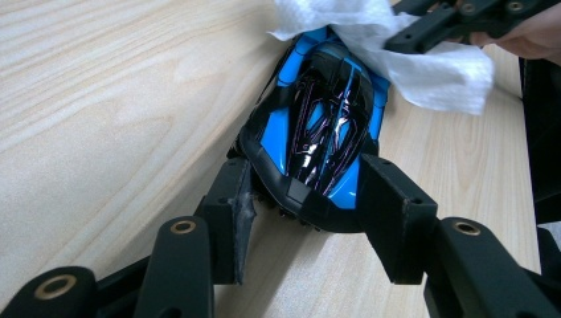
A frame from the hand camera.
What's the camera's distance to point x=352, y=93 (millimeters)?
130 millimeters.
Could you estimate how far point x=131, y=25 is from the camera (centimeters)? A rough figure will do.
15 centimeters.
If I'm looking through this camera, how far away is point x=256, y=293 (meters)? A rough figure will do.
0.11 meters.
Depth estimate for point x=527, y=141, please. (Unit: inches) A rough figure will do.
12 inches.
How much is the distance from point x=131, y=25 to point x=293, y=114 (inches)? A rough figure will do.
4 inches.
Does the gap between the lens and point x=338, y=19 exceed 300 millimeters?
Nope.
